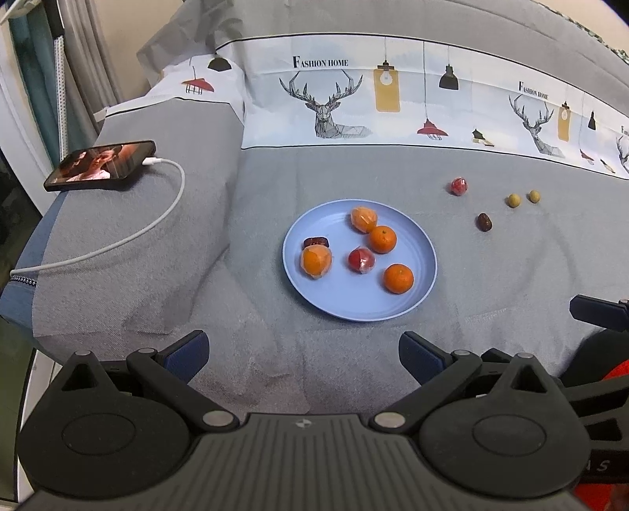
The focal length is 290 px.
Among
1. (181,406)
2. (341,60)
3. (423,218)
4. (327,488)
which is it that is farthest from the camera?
(341,60)

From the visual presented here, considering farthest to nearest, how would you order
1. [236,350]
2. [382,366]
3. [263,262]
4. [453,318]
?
[263,262], [453,318], [382,366], [236,350]

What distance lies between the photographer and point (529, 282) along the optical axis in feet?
1.107

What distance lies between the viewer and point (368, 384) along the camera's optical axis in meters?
0.282

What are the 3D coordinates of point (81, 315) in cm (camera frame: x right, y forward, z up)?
(-17.6, 17.6, -4.1)

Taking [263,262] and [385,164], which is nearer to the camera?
[263,262]

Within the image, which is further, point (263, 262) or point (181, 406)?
point (263, 262)

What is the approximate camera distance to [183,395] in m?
0.068

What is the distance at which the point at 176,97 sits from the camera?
395 millimetres

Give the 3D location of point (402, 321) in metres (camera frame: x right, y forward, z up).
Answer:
(0.110, 0.321, -0.067)

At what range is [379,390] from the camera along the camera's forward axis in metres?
0.278

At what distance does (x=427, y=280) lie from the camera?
335 mm

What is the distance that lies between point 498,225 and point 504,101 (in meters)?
0.445

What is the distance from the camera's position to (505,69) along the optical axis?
502 millimetres

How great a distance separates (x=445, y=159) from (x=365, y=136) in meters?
0.175

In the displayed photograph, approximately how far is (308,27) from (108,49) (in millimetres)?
680

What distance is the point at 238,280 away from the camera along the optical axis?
14.21 inches

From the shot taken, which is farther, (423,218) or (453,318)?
(423,218)

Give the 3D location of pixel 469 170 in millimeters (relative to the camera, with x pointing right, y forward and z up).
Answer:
(326, 501, 185)

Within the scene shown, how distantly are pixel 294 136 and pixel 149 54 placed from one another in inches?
18.74

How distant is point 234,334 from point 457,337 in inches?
9.86

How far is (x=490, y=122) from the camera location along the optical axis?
58.8 centimetres

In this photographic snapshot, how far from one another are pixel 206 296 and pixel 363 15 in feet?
2.133
